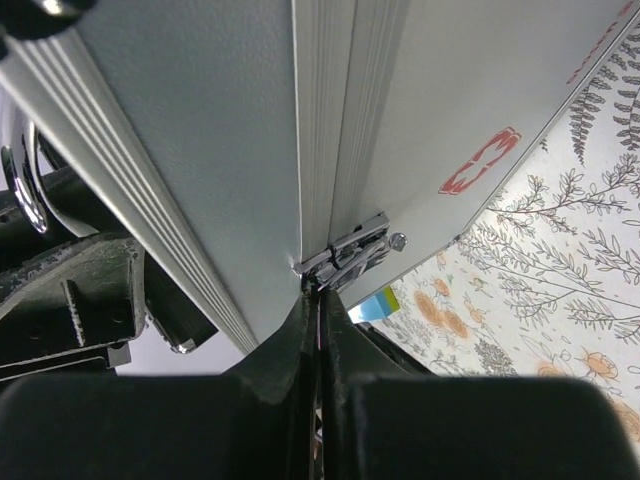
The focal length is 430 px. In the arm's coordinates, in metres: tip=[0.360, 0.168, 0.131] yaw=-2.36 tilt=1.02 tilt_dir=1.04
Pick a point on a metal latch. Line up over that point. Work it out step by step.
Metal latch: at (354, 254)
Going straight down, the gripper lands at: (372, 266)
Gap right in the picture ≈ -0.003 m
Gap up in the picture ≈ 0.013 m
Picture right, in the arm's axes = (cos(yaw), sin(yaw)) = (cos(-2.36), sin(-2.36)) = (-0.710, -0.704)
Picture up, in the arm's axes = (-sin(yaw), cos(yaw)) = (0.704, -0.710)
Move = gap right * picture right + gap up * picture up = -0.003 * (-0.710, -0.704) + 0.013 * (0.704, -0.710) = (0.011, -0.007) m
Target = tip + move = (0.360, 0.168) + (0.011, -0.007) = (0.371, 0.161) m
Distance to move = sqrt(0.011^2 + (-0.007)^2) = 0.013 m
Lined up to begin with (within 0.02 m)? 0.013 < 0.02, so yes
